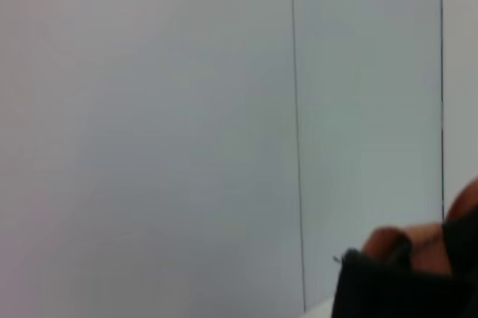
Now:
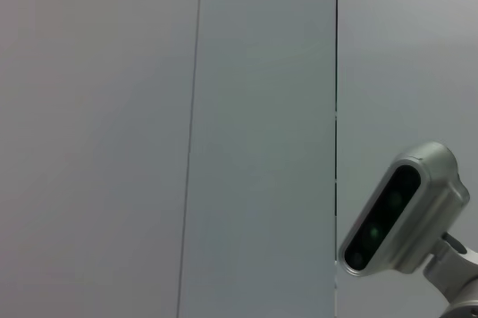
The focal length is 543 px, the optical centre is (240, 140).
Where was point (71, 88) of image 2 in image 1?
out of view
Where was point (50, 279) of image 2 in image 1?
[179, 73]
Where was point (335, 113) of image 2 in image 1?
out of view
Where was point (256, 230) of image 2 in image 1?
[362, 13]
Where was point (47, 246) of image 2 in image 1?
[171, 42]
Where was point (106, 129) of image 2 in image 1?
out of view
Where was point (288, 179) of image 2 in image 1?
out of view
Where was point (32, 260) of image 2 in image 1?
[161, 56]
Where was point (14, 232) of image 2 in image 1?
[141, 31]
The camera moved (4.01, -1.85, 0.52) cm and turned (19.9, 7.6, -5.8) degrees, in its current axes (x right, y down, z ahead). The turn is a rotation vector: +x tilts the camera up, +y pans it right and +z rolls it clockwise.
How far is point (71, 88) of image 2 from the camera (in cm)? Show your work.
In image 1: out of view, so can't triangulate
Estimated depth ≈ 49.8 cm
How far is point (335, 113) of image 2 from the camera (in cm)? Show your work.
In image 1: out of view, so can't triangulate
Estimated depth ≈ 86.3 cm
